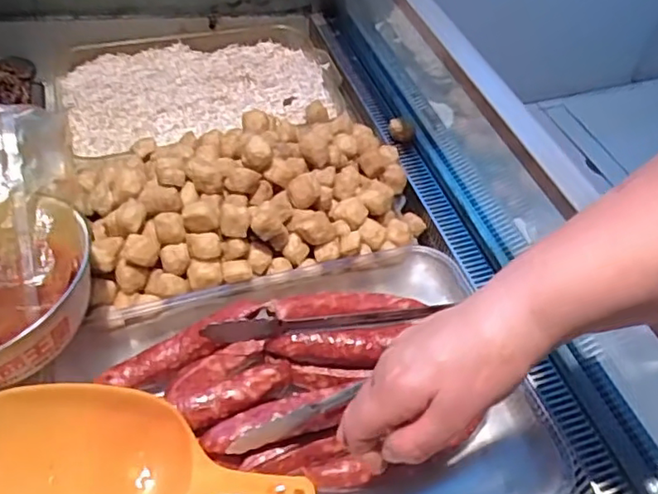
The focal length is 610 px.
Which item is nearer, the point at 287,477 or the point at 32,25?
the point at 287,477

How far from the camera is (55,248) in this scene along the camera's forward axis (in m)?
0.54

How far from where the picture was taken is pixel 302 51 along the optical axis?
3.076ft

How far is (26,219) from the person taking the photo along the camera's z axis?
526mm

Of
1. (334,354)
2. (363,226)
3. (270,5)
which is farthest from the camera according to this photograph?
(270,5)

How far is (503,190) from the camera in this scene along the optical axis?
2.397 ft

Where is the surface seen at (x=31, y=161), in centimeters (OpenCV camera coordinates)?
(-25.8, -7.4, 53.1)

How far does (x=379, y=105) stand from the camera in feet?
2.77

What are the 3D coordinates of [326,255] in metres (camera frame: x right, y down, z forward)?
(-0.003, 0.009, 0.642)

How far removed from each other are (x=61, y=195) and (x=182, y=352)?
19.2 centimetres

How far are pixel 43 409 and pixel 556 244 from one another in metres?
0.39

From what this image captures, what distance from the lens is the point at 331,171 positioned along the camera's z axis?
2.240 ft

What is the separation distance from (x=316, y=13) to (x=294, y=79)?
0.469 ft

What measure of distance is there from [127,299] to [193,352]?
8.8cm

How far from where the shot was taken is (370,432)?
1.224 ft

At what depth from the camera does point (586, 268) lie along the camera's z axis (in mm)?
352

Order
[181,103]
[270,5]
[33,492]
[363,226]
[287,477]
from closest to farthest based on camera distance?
[33,492]
[287,477]
[363,226]
[181,103]
[270,5]

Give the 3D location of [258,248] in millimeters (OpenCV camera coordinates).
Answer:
(-73, 1, 637)

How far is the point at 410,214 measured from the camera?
71.2 cm

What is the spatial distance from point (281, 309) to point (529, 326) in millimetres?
299

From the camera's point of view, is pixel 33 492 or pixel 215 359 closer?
pixel 33 492

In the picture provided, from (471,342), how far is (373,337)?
23.6 cm

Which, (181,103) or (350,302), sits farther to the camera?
(181,103)
